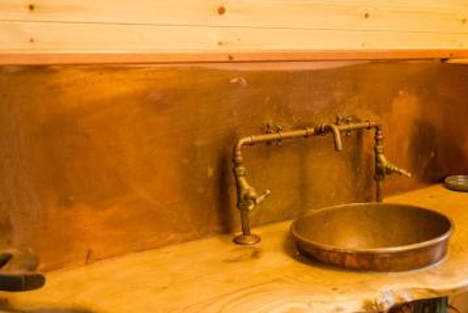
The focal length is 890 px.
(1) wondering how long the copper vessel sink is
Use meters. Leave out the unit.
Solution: 0.38
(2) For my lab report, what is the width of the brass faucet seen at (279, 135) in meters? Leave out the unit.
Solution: 0.34
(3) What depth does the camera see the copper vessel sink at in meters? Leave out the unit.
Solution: 2.16
